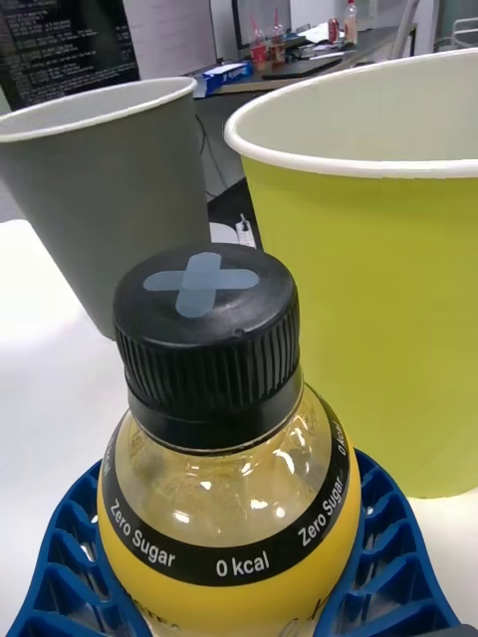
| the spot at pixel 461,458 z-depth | 22.1 centimetres |
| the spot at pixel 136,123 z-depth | 29.7 centimetres |
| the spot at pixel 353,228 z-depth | 14.3 centimetres |
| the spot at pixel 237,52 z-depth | 213.4 centimetres |
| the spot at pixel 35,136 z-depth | 28.1 centimetres |
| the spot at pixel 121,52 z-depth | 152.1 centimetres |
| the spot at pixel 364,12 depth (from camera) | 264.9 centimetres |
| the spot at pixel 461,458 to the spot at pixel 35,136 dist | 35.2 centimetres |
